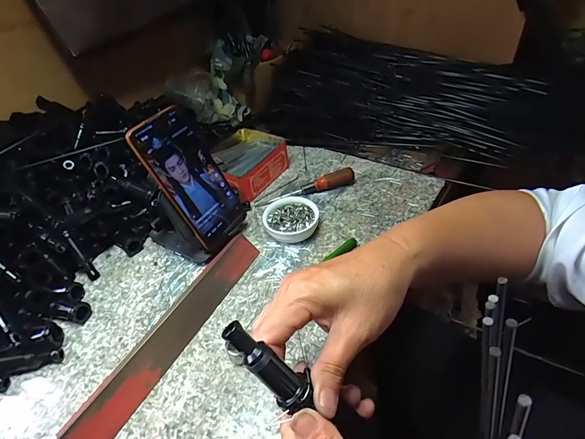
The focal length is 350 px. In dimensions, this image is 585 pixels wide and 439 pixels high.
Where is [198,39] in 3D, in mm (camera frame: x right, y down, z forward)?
(-202, -389, 762)

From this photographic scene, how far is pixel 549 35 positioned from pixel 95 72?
37.61 inches

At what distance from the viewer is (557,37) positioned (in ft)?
2.310

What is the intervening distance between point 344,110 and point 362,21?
325 mm

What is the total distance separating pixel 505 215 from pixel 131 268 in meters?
0.432

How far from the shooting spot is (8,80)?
21.60 inches

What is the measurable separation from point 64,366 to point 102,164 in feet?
0.850

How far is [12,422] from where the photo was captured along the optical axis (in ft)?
1.089

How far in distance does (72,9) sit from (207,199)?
36.8 cm

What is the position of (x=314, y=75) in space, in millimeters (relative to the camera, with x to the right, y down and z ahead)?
(43, -288, 707)

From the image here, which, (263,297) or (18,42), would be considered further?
(18,42)

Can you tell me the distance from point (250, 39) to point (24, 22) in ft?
1.288

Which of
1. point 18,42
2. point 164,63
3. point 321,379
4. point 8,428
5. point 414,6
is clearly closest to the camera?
point 321,379

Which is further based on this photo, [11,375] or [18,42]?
[18,42]

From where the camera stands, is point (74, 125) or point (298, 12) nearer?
point (74, 125)

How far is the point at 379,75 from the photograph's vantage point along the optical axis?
2.225ft

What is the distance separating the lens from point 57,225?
45.2cm

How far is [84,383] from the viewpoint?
0.352 metres

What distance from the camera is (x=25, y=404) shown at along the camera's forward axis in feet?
1.124

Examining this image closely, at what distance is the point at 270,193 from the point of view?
551 mm

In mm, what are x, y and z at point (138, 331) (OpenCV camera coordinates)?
(-171, 123, 390)

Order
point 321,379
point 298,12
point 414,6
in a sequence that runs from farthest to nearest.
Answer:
point 298,12
point 414,6
point 321,379

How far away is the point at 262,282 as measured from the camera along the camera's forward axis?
0.422m
